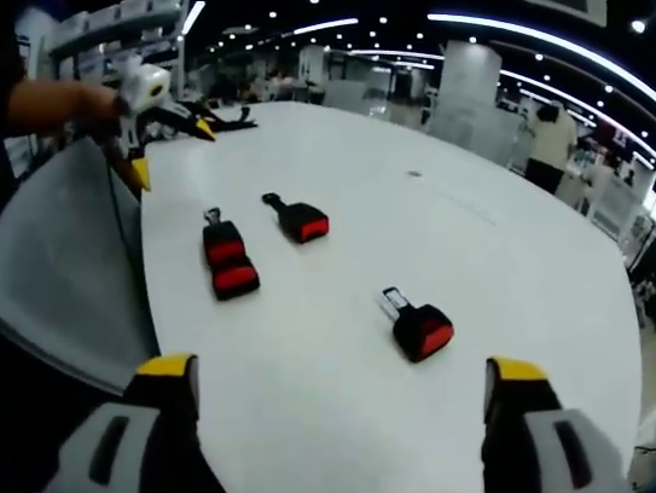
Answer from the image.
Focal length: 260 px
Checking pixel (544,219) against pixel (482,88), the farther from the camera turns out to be pixel (482,88).
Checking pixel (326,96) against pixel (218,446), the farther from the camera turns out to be pixel (326,96).
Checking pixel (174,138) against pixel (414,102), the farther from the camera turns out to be pixel (414,102).
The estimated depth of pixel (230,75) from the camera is 14.2 feet.
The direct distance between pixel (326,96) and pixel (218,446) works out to 7.7 feet.
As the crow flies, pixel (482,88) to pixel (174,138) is 17.6 feet.
